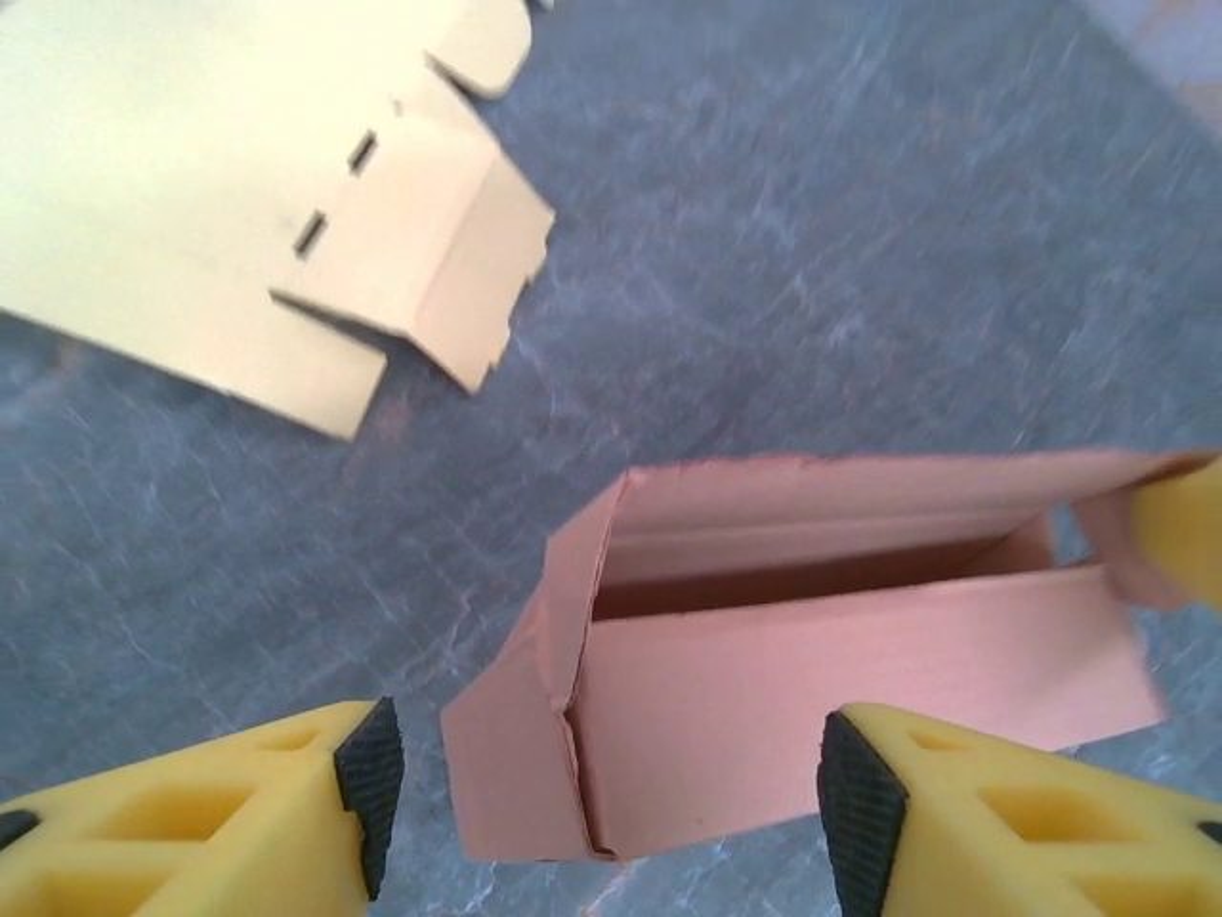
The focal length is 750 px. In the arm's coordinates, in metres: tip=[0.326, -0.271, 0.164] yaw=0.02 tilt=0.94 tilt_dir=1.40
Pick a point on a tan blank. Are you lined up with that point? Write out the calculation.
Tan blank: pixel (230, 191)
Where the gripper would land if lowered vertically: (561, 763)
Error right in the image ~ -0.112 m
Error up in the image ~ 0.199 m
Image right, in the arm's axes = (cos(yaw), sin(yaw)) = (cos(0.02), sin(0.02)) = (1.000, 0.020)
Image up, in the arm's axes = (-sin(yaw), cos(yaw)) = (-0.020, 1.000)
Move = error right * image right + error up * image up = -0.112 * (1.000, 0.020) + 0.199 * (-0.020, 1.000) = (-0.116, 0.197) m
New position = tip + move = (0.326, -0.271) + (-0.116, 0.197) = (0.210, -0.074) m
Length of the move = sqrt((-0.116)**2 + 0.197**2) = 0.229 m
Lined up (within 0.02 m)? 0.229 >= 0.02, so no
